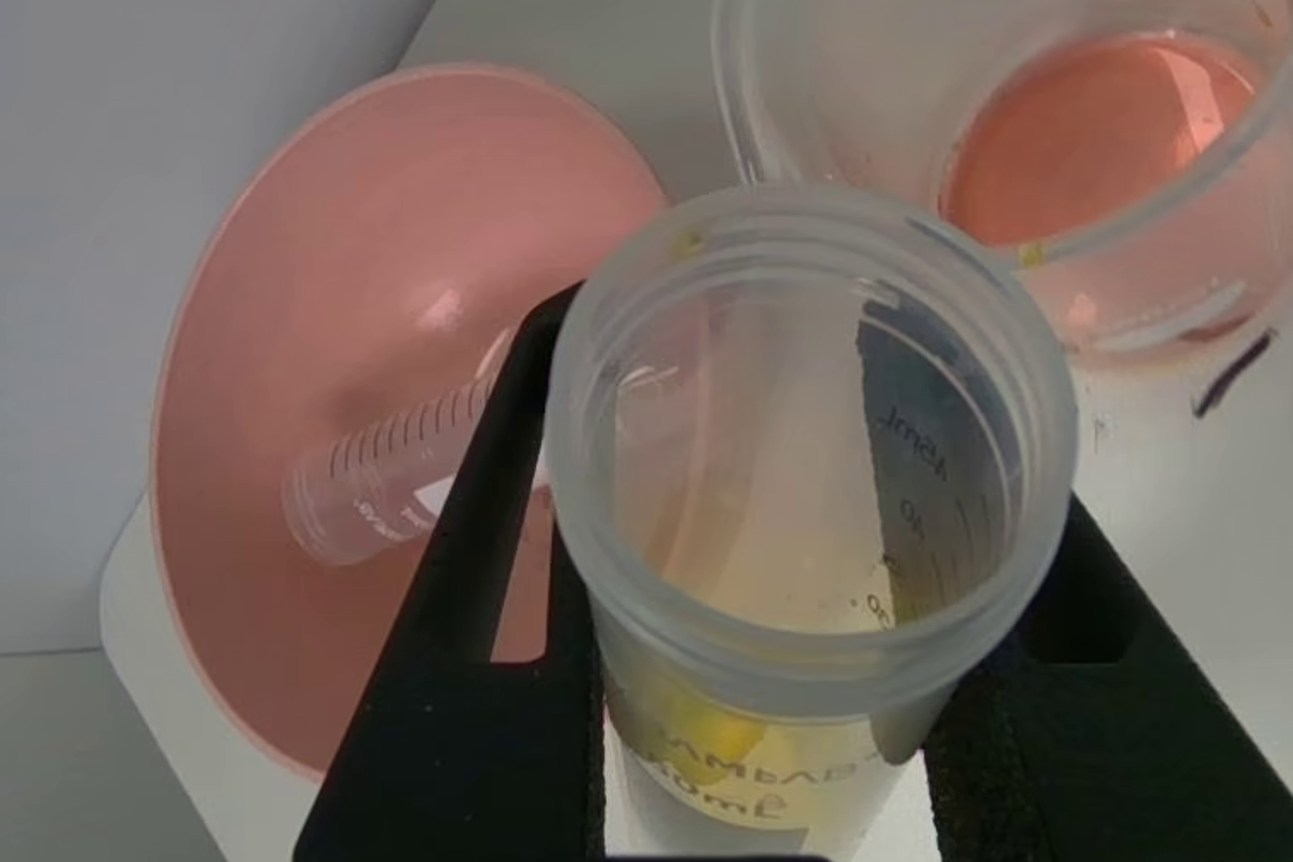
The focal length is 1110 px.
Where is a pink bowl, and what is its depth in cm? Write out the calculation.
Position in the image: (444, 198)
Edges: (185, 642), (525, 76)
Size in the image = √((525 − 185)² + (642 − 76)²) = 660 px
Real size ≈ 14.6 cm
Distance = focal length × real size / size in the image = 1110 × 14.6 / 660 = 24.6 cm
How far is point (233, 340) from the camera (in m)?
0.272
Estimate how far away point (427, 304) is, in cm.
29.0
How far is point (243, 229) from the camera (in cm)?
26.3
